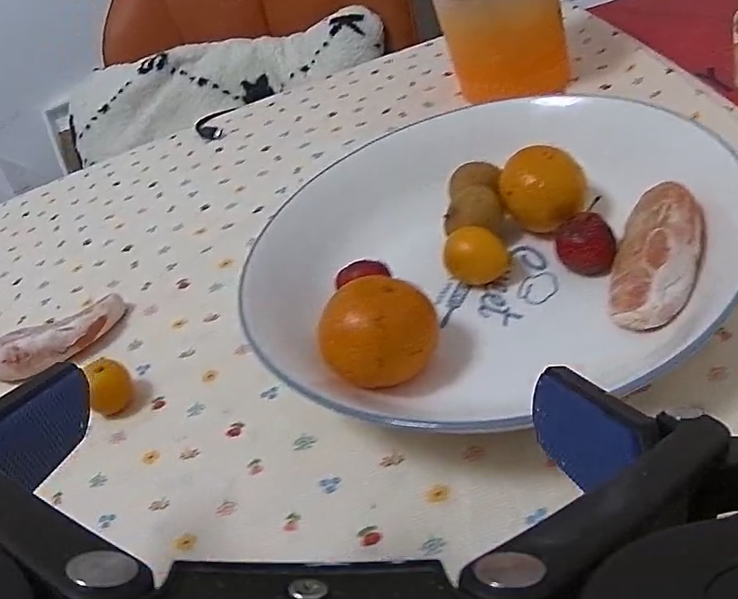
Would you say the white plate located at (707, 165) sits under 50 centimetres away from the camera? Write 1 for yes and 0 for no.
1
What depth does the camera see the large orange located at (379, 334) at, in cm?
23.7
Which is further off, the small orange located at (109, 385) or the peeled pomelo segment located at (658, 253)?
small orange
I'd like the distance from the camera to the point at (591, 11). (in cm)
51.6
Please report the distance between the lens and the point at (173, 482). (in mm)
254
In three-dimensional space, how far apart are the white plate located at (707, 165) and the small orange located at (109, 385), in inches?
10.5
